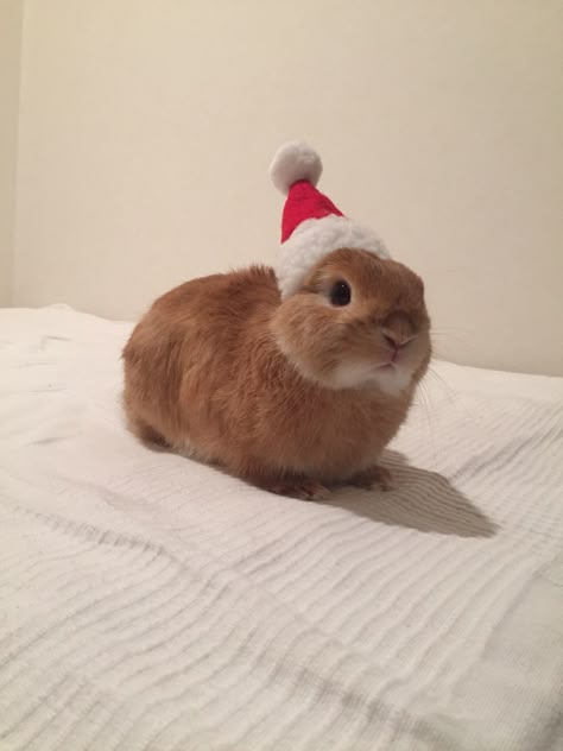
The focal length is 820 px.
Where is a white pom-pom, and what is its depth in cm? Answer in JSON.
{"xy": [295, 165], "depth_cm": 62.0}
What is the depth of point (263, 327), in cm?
57.4
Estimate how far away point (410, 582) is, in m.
0.454
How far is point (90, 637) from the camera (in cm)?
39.8
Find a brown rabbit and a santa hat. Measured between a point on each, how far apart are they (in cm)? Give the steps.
Brown rabbit: pixel (283, 368), depth ~ 54.9 cm
Santa hat: pixel (310, 219), depth ~ 58.8 cm
Offset in the image plane ~ 10.9 cm
Depth offset = 58.8 - 54.9 = 3.9 cm
Straight-line distance = sqrt(offset in the image plane**2 + depth offset**2) = sqrt(10.9**2 + 3.9**2) = 11.6 cm
